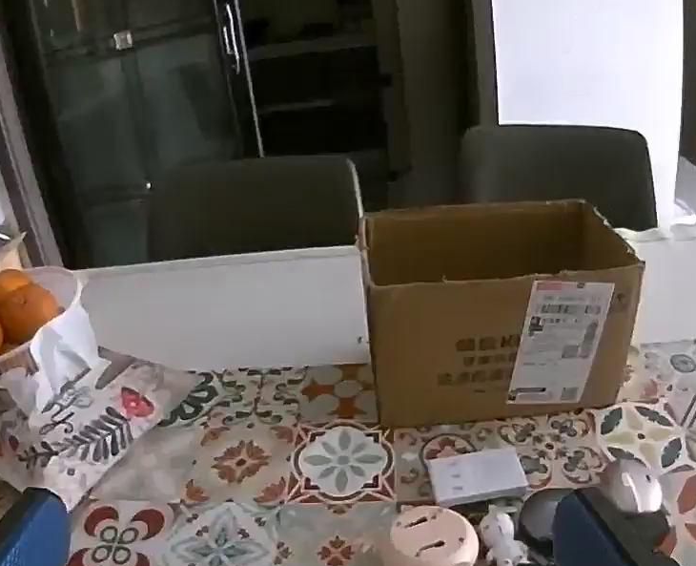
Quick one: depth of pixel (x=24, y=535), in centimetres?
Somewhere near 8.5 centimetres.
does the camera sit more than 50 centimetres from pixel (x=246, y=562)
no
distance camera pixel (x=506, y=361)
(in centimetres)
Close to 48.9 centimetres.
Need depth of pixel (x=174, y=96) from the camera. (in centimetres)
Looks like 171.4 centimetres.
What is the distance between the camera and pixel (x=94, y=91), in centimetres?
169.6 centimetres, roughly.
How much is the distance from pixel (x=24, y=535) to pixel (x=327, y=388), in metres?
Approximately 0.511 metres.
